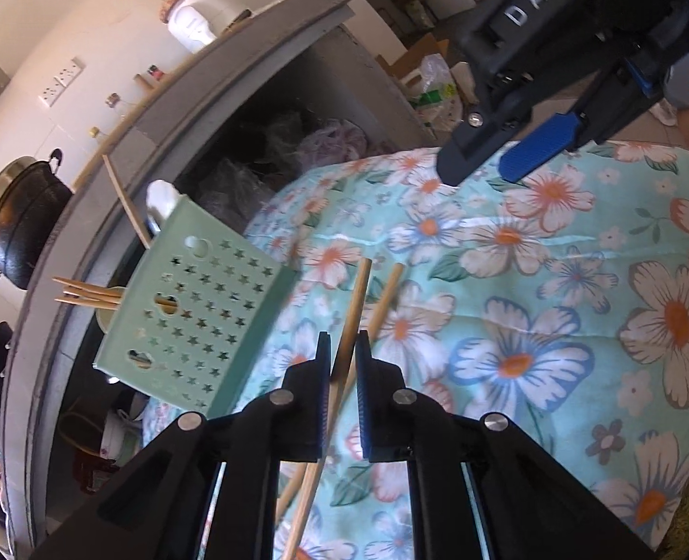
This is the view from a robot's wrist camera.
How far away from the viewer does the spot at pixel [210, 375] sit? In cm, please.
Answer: Looks like 25.5 cm.
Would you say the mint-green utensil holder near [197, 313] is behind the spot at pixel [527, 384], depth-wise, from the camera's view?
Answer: Yes.
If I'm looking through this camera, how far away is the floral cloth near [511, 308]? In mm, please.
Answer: Around 142 mm.
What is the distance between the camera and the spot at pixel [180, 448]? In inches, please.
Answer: It's 2.2 in away.
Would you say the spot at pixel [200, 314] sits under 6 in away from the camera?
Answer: No.
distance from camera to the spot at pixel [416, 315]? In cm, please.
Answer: Close to 18.0 cm.
